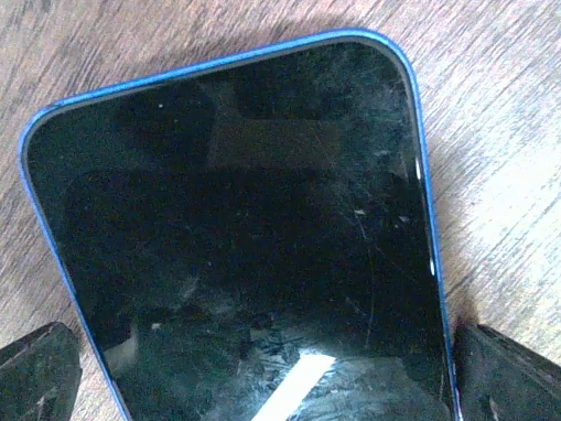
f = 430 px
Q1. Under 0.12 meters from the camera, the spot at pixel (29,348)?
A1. Yes

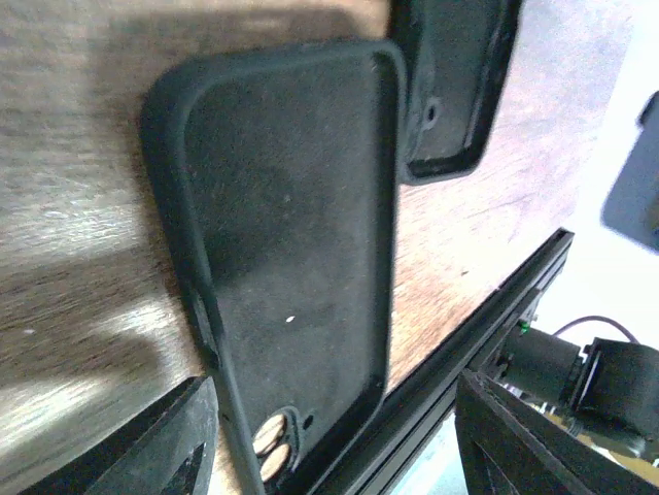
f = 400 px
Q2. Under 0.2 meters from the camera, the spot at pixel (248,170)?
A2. Yes

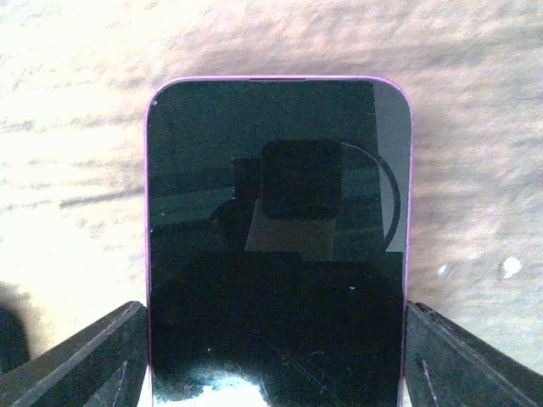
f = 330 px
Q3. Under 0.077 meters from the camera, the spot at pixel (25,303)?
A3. No

